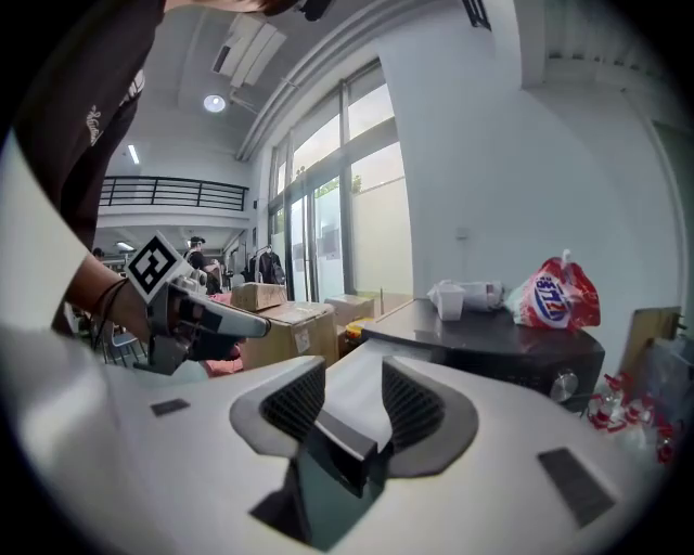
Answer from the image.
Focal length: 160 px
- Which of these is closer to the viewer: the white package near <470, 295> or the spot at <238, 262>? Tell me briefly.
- the white package near <470, 295>
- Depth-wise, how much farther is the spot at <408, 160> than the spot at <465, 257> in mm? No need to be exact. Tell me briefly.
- Close to 198 mm.
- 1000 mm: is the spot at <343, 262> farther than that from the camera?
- yes
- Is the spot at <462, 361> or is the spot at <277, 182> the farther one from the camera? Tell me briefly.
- The more distant is the spot at <277, 182>.
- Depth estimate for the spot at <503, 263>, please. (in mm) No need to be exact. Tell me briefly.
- 819 mm from the camera.
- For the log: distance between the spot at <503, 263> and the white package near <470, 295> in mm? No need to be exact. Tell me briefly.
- About 672 mm apart.
